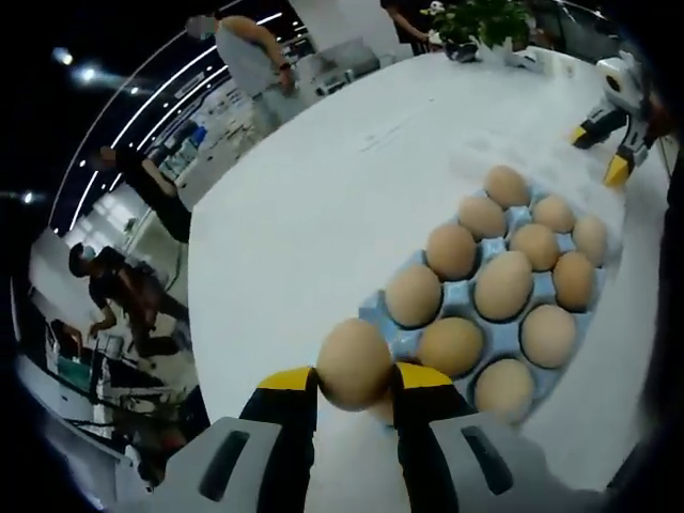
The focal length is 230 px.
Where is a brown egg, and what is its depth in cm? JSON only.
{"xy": [414, 291], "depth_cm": 14.8}
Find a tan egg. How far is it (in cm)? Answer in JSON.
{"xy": [355, 360], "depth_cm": 9.6}
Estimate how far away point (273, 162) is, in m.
0.552
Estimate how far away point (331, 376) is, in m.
0.096
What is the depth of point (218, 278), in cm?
36.4
